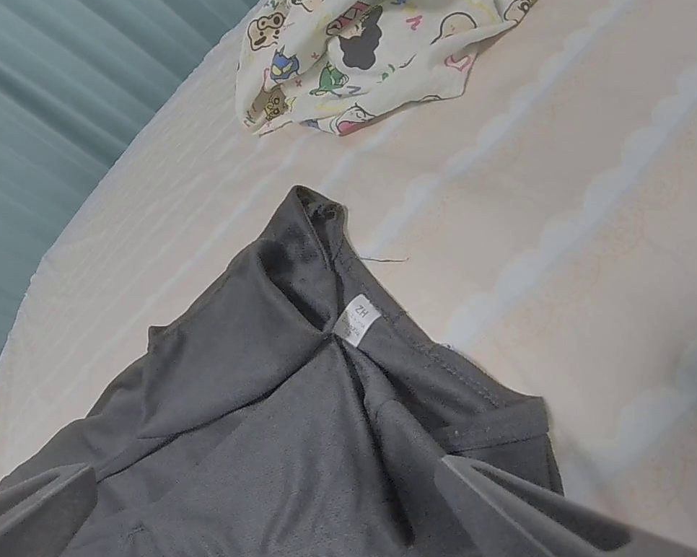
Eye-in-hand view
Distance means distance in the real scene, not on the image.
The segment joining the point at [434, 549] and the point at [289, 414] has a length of 0.095 meters.
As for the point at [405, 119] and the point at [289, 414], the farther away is the point at [405, 119].
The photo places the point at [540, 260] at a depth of 0.161 meters.
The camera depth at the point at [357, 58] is 0.267 meters.
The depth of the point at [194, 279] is 0.324 meters.
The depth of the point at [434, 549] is 0.117 meters.
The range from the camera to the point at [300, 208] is 0.250 meters.
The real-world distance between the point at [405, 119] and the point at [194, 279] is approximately 0.225 meters.
